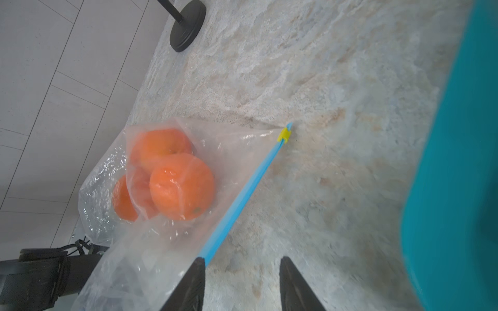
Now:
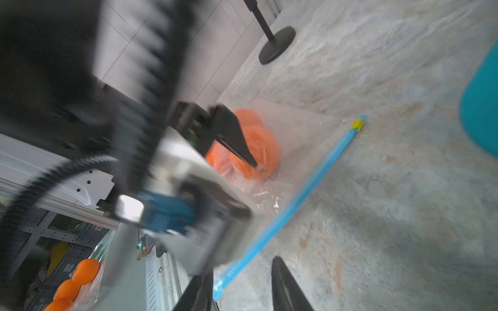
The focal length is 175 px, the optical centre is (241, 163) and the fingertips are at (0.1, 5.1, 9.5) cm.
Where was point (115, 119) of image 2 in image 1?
out of view
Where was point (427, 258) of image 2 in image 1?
[371, 299]
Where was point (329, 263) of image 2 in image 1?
out of view
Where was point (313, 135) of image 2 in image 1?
[246, 152]
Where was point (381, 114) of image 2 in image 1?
[308, 123]
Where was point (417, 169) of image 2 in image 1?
[350, 193]
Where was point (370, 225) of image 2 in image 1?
[316, 265]
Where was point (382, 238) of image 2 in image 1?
[329, 279]
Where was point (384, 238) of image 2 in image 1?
[330, 279]
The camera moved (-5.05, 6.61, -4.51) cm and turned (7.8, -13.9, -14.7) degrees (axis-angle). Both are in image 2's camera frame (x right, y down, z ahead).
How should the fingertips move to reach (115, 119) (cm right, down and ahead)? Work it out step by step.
Match in image 1: out of view, so can't triangulate
Depth by eye ≈ 12.8 cm
Right of the camera = (x - centre x) · depth / focal length = (115 - 241) · 12.8 / 175 = -9.2 cm
Down from the camera = (y - centre y) · depth / focal length = (119 - 163) · 12.8 / 175 = -3.2 cm
Offset = (right, down, depth) - fingertips = (-9.2, -3.2, 12.8) - (0.1, 5.1, 9.5) = (-9.3, -8.3, 3.3) cm
Would closing now pinch that exact spot? no
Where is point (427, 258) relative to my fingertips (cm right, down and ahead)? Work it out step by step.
Match in image 1: (371, 299)
Lens distortion: small
Corrected for the turn = (371, 299) rotated by (-7.8, 13.9, 14.7) degrees = (420, 436)
Parallax in y = 436 - 258 = 178 px
Pixels from centre = 436 - 163 = 273 px
Depth = (focal length · move down - pixels from centre · move ahead) / parallax = (175 · 6.61 - 273 · (-4.51)) / 178 = (1156.75 - (-1231.23)) / 178 = 2387.98 / 178 = 13.4 cm
Right of the camera ≈ 14.3 cm
Down from the camera ≈ 6.7 cm
Offset = (right, down, depth) - fingertips = (14.3, 6.7, 13.4) - (0.1, 5.1, 9.5) = (14.2, 1.6, 3.9) cm
Would closing now pinch that exact spot? no
